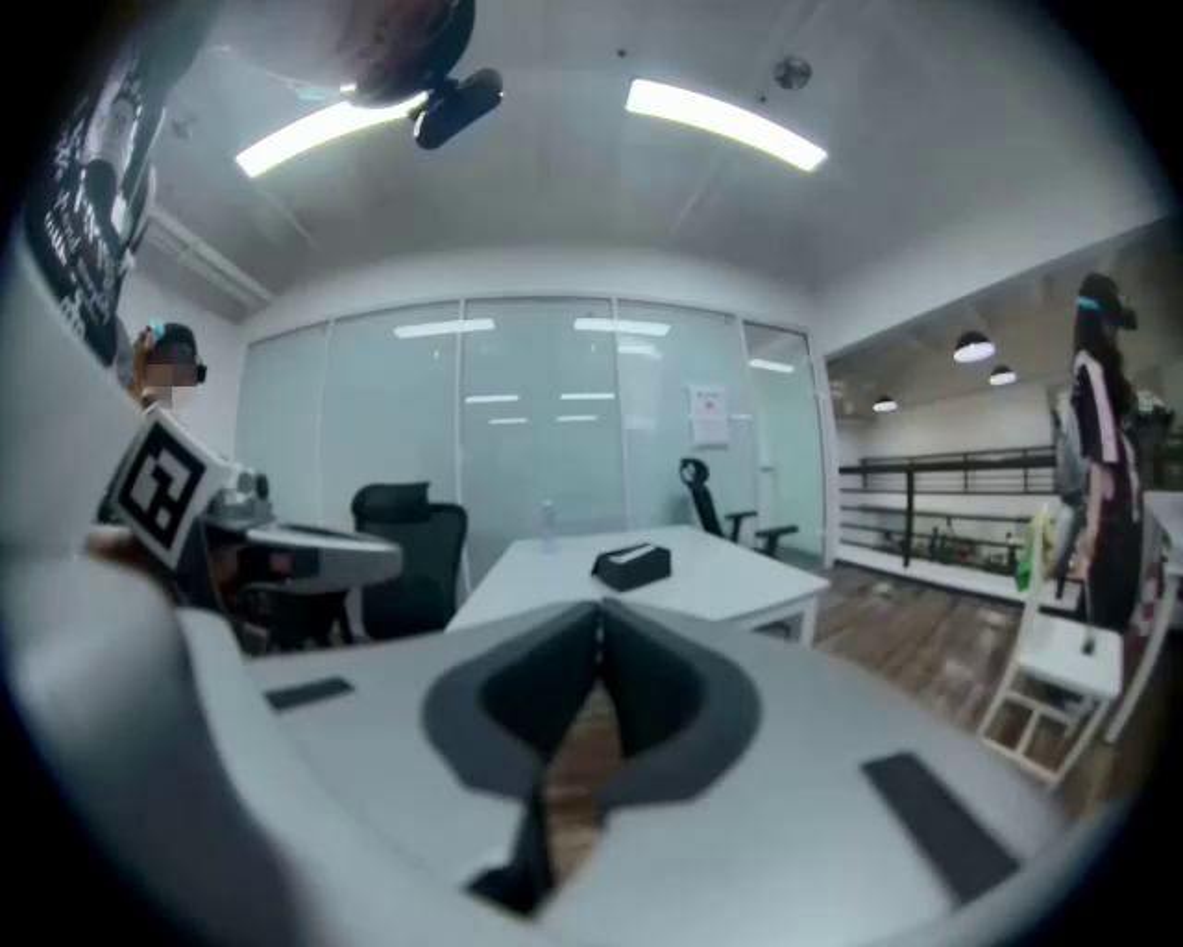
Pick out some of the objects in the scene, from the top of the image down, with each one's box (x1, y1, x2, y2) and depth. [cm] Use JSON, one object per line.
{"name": "white paper sheet", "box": [688, 385, 730, 448], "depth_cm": 198.1}
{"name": "black office chair", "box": [680, 457, 799, 559], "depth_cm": 163.5}
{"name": "black office chair", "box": [351, 483, 468, 640], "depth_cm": 95.7}
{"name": "black tissue box", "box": [592, 544, 671, 592], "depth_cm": 78.8}

